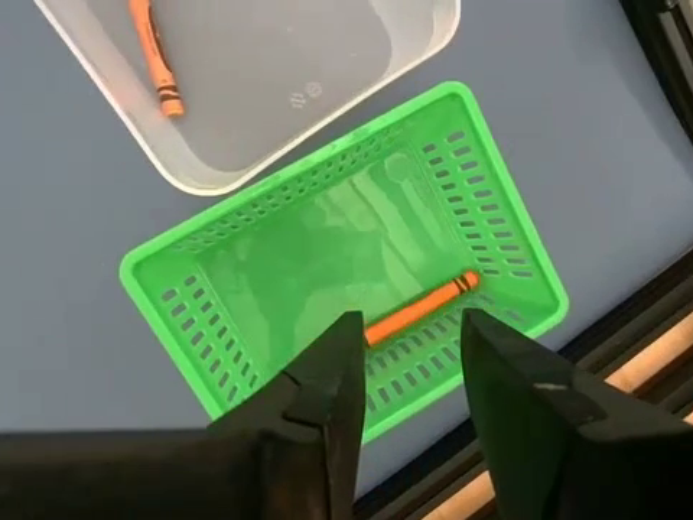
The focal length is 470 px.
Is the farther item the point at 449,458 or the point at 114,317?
the point at 449,458

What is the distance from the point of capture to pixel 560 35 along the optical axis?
0.796 ft

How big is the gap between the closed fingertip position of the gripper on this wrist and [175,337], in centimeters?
11.1

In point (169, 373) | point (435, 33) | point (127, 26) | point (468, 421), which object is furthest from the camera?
point (468, 421)

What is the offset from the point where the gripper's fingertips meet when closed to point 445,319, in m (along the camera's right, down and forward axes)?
(0.036, 0.013, 0.133)

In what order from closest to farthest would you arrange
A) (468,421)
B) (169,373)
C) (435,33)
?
(435,33) < (169,373) < (468,421)

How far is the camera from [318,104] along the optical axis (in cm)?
23.1

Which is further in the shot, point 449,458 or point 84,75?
point 449,458

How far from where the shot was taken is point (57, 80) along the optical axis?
215 millimetres

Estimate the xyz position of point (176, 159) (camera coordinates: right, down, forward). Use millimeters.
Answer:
(-79, -47, 224)

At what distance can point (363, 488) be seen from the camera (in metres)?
0.262

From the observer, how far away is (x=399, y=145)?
234 millimetres

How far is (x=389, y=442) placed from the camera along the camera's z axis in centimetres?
26.1

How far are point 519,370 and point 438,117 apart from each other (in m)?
0.154

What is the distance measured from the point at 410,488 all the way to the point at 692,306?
0.639 ft

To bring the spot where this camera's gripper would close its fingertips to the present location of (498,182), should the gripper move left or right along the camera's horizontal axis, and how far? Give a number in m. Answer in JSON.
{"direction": "right", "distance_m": 0.048}

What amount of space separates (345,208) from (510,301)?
9.4 cm

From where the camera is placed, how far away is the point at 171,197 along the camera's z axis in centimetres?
22.8

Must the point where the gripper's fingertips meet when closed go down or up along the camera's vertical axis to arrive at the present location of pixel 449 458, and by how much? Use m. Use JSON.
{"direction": "down", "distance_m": 0.092}

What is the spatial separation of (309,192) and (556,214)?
13.8 centimetres

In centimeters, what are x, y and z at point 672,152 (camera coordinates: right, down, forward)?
(18.9, -6.3, 26.0)

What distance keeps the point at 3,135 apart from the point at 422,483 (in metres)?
0.269

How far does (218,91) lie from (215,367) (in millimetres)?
127

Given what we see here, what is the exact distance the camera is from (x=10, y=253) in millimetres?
221

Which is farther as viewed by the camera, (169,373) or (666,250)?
(666,250)

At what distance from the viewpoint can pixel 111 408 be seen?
0.237 m

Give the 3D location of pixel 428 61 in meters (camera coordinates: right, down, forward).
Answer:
(0.042, -0.101, 0.235)
